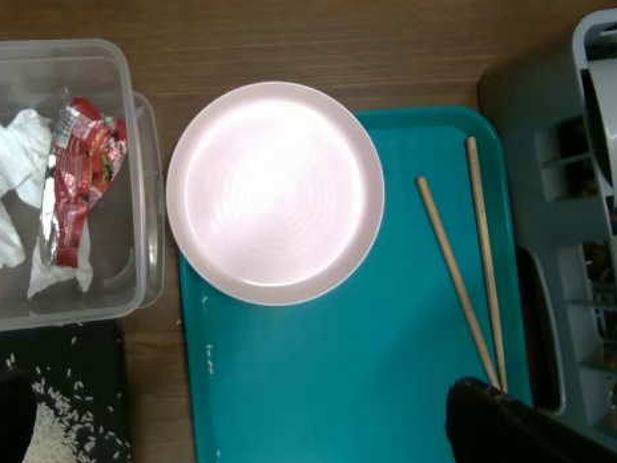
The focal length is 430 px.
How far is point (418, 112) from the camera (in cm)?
39.8
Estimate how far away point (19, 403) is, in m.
0.089
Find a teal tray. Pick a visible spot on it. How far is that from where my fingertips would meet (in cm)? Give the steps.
Where the fingertips would meet: at (240, 393), depth ≈ 9.5 cm
Teal tray: at (319, 397), depth ≈ 39.1 cm
Ahead = object depth − fingertip depth = 39.1 − 9.5 = 29.6 cm
Right of the fingertips ≈ 6.9 cm
Down from the fingertips ≈ 10.8 cm
Distance = √(ahead² + right² + down²) = √(29.6² + 6.9² + 10.8²) = 32.3 cm
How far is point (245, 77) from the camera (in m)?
0.401
